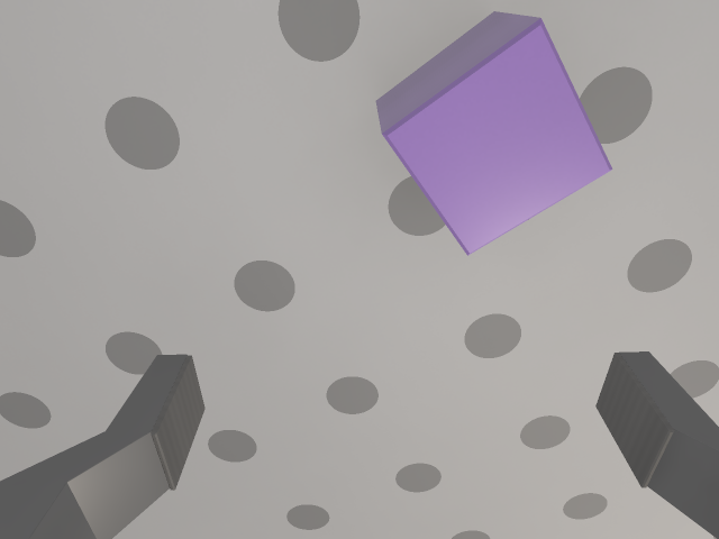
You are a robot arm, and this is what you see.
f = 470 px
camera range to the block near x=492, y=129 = 9 centimeters
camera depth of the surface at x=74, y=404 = 17 centimeters
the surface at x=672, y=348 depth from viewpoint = 16 centimeters
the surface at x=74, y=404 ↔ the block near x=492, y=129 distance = 17 centimeters
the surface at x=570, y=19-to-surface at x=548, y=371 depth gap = 5 centimeters
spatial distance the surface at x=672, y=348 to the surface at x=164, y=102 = 17 centimeters
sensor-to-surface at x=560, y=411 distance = 17 centimeters
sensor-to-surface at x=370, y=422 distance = 17 centimeters
